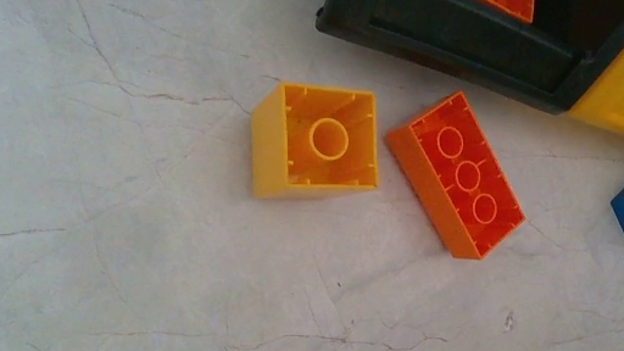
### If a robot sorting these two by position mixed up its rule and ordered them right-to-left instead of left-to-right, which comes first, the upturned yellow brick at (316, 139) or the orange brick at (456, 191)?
the orange brick

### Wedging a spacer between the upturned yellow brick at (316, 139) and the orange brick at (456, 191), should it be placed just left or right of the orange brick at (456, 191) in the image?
left

